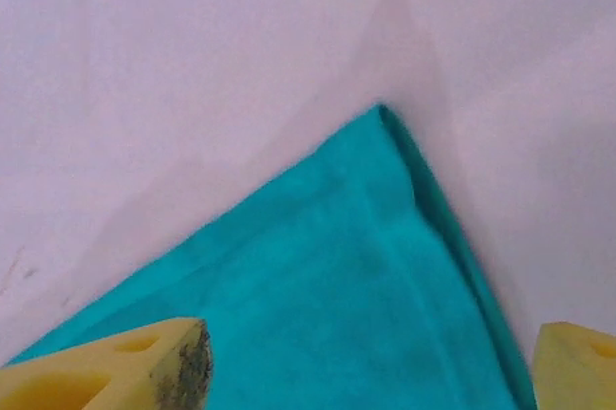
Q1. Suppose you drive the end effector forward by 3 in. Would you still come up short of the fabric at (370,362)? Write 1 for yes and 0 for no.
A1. 0

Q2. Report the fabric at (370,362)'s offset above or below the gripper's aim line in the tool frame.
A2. 2.3 in down

